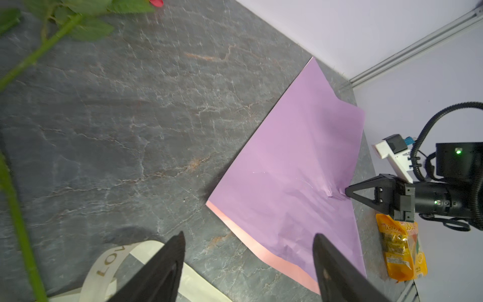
As the gripper's camera sees it, which way, up or down, to aim at the green stem at 76,19?
=> Go up.
If the gripper were to line up with the paper at 277,198, would it shift left or right?
=> My answer: right.
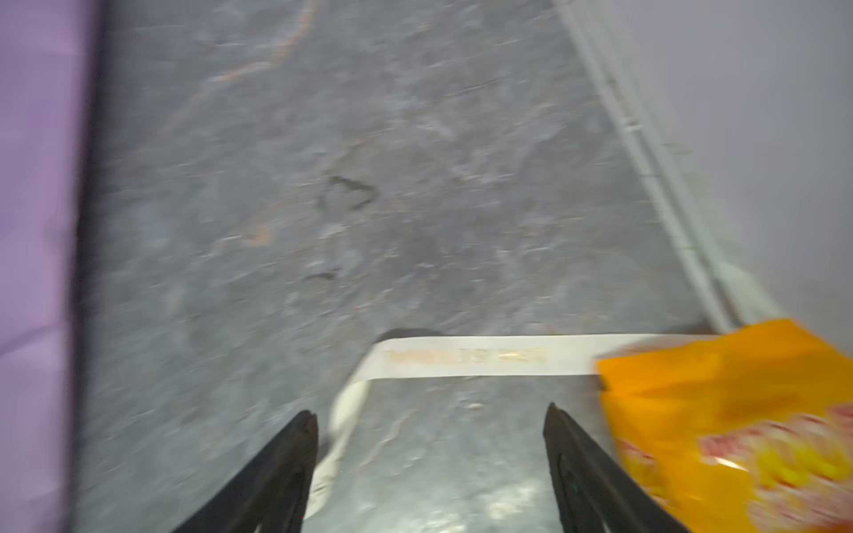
If the gripper were to line up with the orange snack bag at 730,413, would it shift left or right?
=> My answer: right.
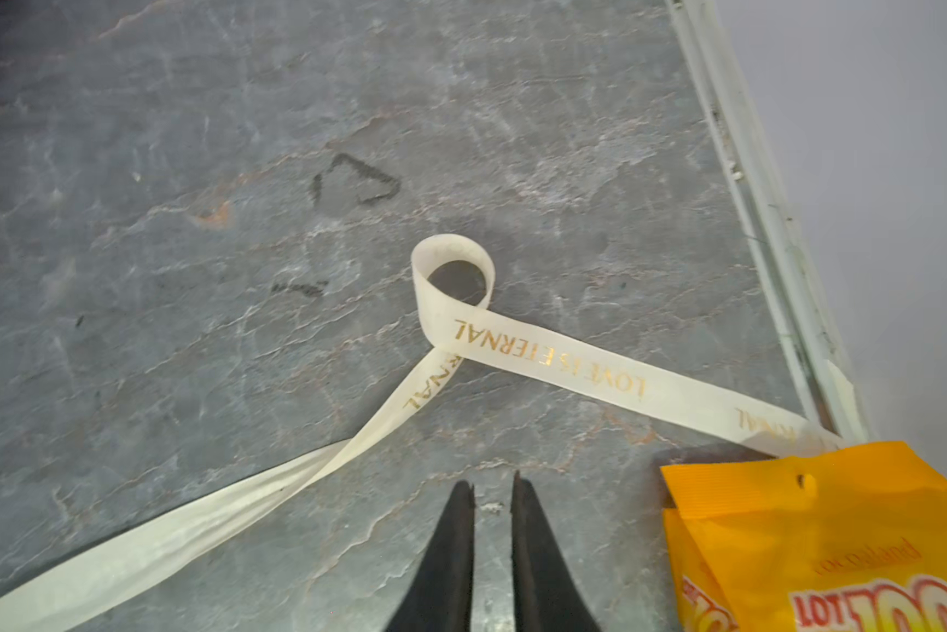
If the gripper were to line up with the long cream ribbon, would it shift left or right?
=> My answer: left.
